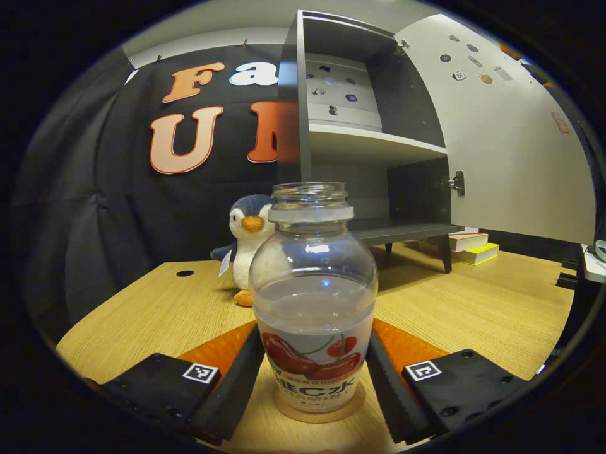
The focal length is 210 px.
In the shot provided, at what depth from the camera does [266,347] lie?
0.092 m

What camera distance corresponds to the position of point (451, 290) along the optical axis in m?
0.323

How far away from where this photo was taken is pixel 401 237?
1.078 feet

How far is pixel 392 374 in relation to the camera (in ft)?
0.201

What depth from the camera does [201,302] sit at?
352mm

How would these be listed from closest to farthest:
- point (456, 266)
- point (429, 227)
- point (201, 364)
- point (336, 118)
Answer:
point (201, 364)
point (429, 227)
point (456, 266)
point (336, 118)

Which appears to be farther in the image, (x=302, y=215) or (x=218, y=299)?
(x=218, y=299)

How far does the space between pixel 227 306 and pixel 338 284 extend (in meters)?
0.346

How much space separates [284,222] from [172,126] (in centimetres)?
82.5

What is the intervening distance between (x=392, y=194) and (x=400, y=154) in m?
0.218

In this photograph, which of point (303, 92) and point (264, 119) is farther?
point (264, 119)

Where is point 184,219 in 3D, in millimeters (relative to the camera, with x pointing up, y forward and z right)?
(35, 650, -436)

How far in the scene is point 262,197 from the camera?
0.366 meters

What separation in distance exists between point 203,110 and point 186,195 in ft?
1.281

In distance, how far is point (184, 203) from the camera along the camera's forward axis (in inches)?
25.17

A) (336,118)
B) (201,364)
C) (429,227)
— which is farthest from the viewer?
(336,118)

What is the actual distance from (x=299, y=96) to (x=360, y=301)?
34.0 cm

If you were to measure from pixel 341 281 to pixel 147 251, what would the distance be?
864mm

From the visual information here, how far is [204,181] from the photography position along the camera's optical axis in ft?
2.097

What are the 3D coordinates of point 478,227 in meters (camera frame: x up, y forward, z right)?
(0.002, 0.302, 0.361)

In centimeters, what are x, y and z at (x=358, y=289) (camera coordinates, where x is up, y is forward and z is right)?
(-3.2, 8.5, 2.5)

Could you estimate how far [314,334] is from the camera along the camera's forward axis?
76 mm

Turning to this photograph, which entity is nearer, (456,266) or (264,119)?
(456,266)
